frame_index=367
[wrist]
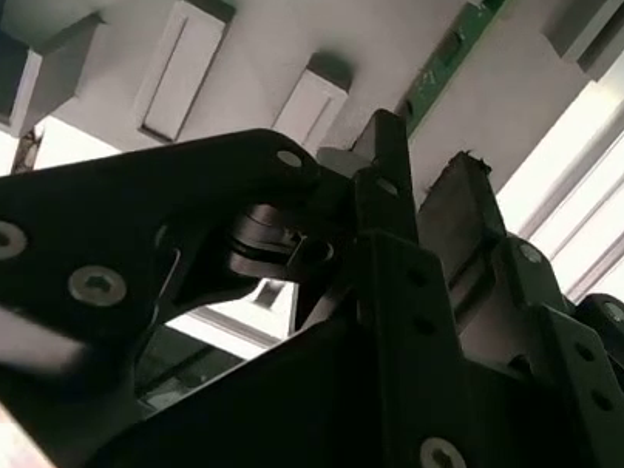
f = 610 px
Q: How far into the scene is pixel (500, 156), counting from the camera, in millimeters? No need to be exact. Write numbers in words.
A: two hundred twenty-nine millimetres
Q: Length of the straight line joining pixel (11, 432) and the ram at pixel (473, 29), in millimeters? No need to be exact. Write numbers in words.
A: one hundred seventy-one millimetres
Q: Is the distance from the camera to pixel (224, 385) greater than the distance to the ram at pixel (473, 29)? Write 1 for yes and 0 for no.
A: 0
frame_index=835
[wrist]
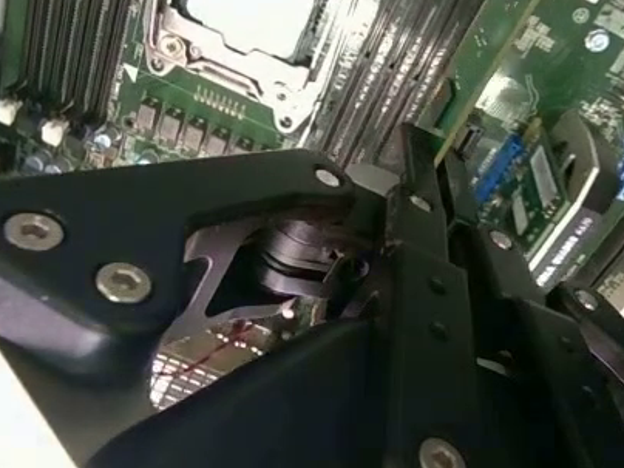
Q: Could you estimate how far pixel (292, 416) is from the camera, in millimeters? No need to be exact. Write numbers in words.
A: seventy-one millimetres
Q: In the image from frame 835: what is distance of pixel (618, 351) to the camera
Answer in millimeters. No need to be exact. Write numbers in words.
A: one hundred five millimetres
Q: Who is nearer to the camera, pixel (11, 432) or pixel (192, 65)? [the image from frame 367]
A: pixel (11, 432)
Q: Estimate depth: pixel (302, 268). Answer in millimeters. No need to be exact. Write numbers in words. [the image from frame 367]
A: one hundred ten millimetres
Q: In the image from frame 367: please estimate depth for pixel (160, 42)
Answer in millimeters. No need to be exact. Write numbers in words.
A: two hundred twelve millimetres
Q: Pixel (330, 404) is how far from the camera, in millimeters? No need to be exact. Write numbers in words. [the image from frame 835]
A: seventy-four millimetres
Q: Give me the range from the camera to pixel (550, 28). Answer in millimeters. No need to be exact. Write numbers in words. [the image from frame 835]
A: two hundred ten millimetres
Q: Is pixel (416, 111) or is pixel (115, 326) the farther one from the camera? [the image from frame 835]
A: pixel (416, 111)
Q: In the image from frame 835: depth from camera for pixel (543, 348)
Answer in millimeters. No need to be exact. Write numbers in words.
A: eighty-nine millimetres
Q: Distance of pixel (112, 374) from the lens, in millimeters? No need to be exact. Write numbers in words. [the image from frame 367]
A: seventy-two millimetres
